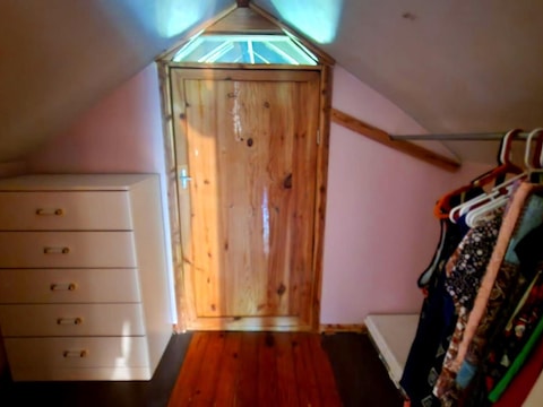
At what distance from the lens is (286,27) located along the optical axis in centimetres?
166

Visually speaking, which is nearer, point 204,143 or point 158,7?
point 158,7

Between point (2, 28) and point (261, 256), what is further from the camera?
point (261, 256)

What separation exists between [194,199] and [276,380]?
3.72 feet

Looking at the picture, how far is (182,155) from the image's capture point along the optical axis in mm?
1802

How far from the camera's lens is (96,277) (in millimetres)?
1467

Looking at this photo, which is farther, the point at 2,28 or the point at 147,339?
the point at 147,339

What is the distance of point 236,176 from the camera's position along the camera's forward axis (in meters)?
1.84

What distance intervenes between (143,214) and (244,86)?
0.91 m

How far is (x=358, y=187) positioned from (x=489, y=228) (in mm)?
1141

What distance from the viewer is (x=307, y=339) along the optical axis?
6.44ft

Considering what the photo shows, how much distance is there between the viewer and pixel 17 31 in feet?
2.77

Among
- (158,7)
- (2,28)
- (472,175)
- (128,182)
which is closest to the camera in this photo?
(2,28)

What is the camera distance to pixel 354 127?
1.76m

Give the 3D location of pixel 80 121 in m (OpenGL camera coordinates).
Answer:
(-1.09, 0.47, -1.72)

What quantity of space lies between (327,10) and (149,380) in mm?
1987

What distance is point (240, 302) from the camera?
2.02m

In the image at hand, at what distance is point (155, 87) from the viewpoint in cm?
169

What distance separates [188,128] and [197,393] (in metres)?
1.45

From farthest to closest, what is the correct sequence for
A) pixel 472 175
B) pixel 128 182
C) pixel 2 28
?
pixel 472 175
pixel 128 182
pixel 2 28

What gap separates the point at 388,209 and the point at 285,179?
672 mm

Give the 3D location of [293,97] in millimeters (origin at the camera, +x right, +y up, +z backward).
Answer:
(127, 612, -1741)

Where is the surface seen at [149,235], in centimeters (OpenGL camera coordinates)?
(-67, -18, -166)
